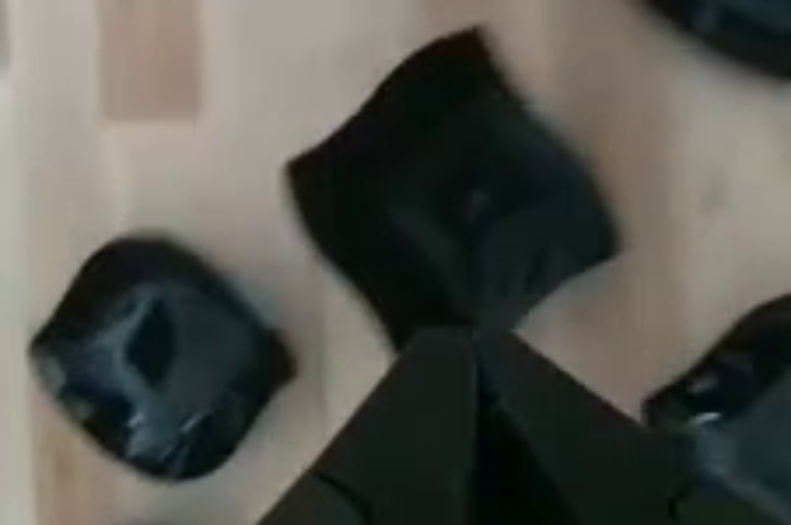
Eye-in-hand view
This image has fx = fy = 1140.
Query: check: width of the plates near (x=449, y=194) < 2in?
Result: No
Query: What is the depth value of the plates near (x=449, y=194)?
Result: 36cm
